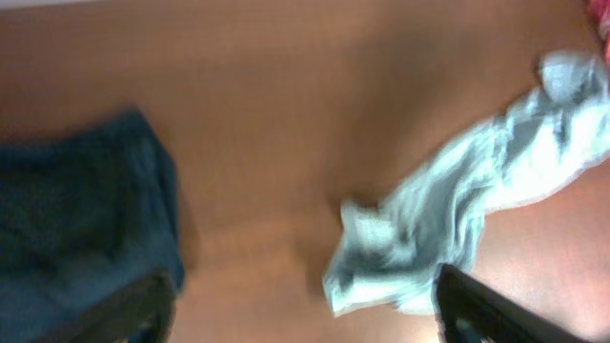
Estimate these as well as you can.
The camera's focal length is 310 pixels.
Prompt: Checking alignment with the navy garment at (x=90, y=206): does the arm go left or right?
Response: Left.

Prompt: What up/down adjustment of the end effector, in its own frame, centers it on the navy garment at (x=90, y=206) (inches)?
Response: Down by 5.1 inches.

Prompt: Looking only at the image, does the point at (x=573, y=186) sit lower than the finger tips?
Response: No.

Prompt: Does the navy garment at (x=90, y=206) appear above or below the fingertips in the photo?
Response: Above.

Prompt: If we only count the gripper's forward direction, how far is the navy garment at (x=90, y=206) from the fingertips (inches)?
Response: Roughly 9.7 inches.

